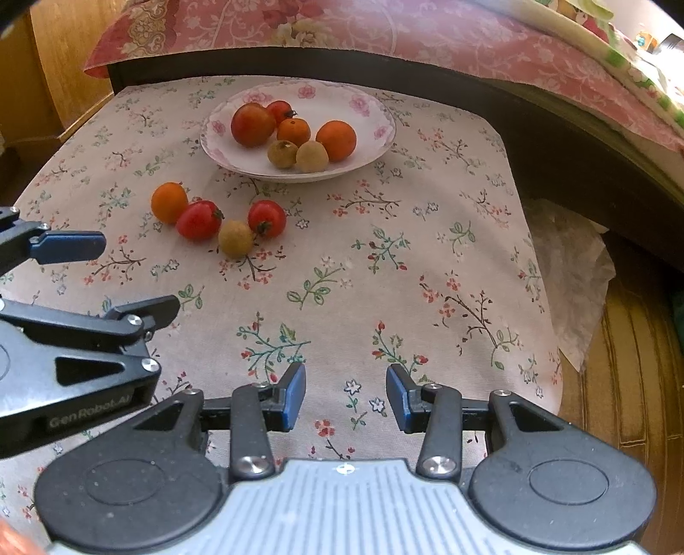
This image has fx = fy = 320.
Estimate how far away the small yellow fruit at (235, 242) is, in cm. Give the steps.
True span ≈ 2.6 cm
Opposite edges: (235, 220), (235, 258)
Span in pixels = 258 - 220 = 38 px
Distance = focal length × true span / span in pixels = 320 × 2.6 / 38 = 21.9 cm
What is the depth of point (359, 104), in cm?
29.8
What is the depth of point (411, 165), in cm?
27.9
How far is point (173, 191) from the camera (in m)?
0.212
